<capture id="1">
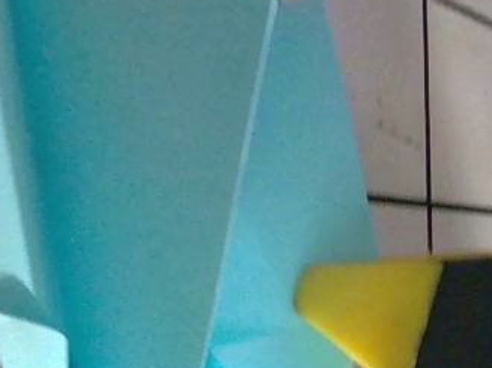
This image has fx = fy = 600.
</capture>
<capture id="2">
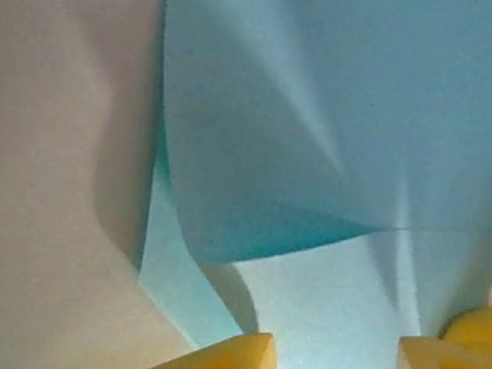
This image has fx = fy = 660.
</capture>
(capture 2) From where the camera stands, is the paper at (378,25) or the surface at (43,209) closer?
the surface at (43,209)
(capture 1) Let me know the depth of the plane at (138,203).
12.9 centimetres
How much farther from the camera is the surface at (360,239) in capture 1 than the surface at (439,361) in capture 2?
10.7 centimetres
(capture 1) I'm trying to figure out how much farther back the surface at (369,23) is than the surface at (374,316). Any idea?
10.0 centimetres
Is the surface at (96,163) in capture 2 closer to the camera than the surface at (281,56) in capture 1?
yes
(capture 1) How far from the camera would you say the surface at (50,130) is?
13.2 centimetres
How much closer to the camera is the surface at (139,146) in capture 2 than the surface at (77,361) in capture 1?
4.3 centimetres
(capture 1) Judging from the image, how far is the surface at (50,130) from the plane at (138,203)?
2.7 centimetres
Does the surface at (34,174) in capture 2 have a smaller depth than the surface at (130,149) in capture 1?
yes
